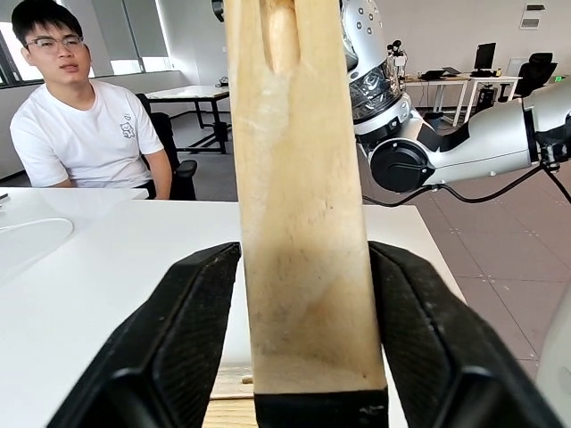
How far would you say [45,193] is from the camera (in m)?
0.83

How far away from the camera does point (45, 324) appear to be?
1.333ft

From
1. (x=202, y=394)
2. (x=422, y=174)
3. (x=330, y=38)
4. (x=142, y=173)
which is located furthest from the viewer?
(x=142, y=173)

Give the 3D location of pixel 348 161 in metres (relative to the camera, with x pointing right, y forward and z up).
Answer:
(0.016, 0.083, 0.021)

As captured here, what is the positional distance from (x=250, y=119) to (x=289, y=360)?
7.5 centimetres

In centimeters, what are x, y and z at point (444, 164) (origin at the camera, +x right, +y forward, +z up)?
(17.7, 32.1, 7.9)

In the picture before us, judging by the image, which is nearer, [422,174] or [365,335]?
[365,335]

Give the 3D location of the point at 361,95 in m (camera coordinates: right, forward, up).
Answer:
(0.070, 0.286, 0.143)

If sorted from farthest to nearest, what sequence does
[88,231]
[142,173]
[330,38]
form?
[142,173]
[88,231]
[330,38]

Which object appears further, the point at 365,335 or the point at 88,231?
the point at 88,231

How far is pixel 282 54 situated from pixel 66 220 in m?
0.83

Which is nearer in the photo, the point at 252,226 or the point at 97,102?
the point at 252,226

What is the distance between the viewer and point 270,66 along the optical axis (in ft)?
0.28

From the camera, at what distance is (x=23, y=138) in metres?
0.93

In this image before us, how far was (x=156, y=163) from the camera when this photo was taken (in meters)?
1.22

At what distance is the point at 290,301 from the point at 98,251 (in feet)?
2.07

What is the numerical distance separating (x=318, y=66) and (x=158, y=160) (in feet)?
4.36

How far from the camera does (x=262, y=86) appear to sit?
86mm

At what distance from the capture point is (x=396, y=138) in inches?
12.65

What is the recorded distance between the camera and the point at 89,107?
1.01 m

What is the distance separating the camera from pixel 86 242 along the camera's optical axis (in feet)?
1.97

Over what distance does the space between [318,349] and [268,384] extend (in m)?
0.02
